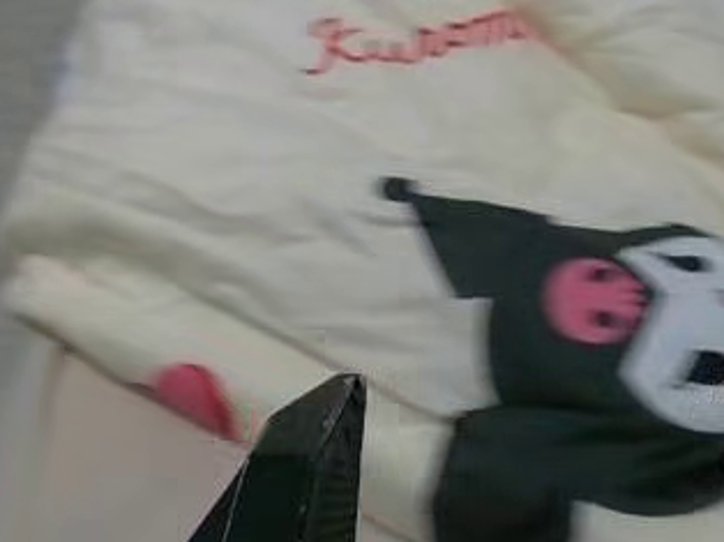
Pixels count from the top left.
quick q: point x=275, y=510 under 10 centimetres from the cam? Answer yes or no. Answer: yes
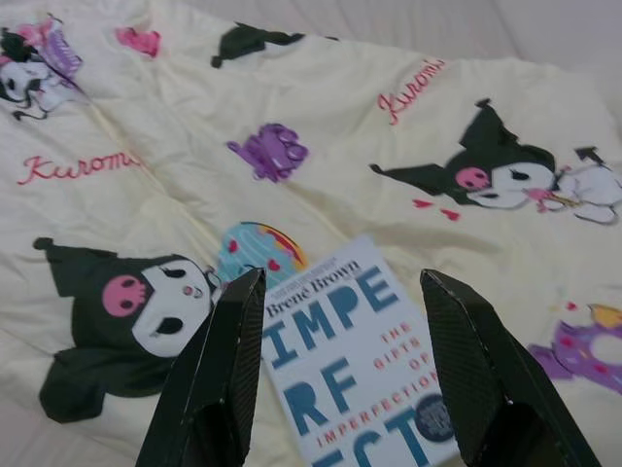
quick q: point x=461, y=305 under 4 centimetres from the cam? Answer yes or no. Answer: no
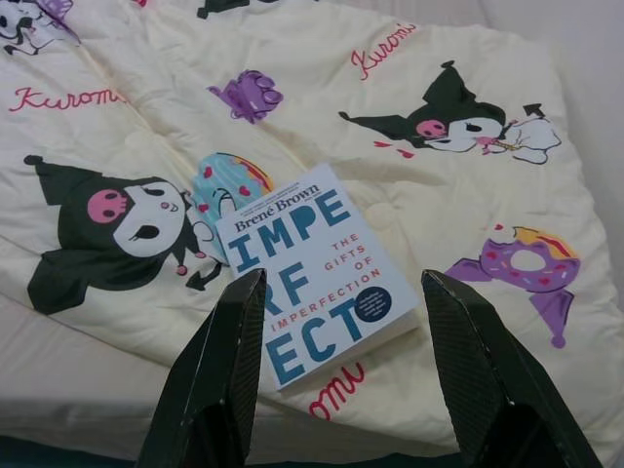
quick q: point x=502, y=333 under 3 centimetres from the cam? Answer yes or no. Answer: no
